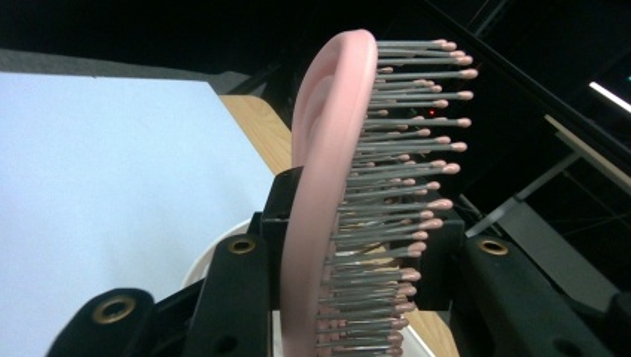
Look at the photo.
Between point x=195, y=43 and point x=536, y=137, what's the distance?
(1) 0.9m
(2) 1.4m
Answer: (2)
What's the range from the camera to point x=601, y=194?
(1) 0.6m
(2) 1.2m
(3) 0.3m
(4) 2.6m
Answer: (2)
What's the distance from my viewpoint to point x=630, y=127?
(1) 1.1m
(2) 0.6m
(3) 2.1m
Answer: (1)
